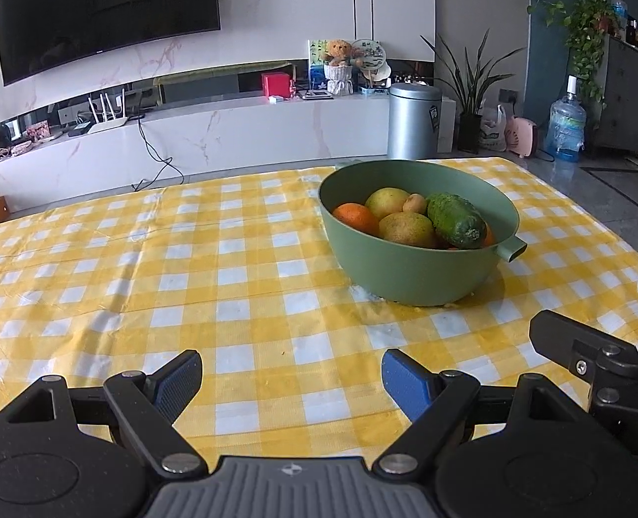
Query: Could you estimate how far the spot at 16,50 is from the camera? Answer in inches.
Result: 46.6
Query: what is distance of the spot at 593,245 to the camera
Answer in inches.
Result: 16.7
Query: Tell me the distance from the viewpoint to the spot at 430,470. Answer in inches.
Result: 2.4
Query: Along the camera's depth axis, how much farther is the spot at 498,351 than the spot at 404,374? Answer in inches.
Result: 6.4
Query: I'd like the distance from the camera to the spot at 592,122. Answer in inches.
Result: 79.2
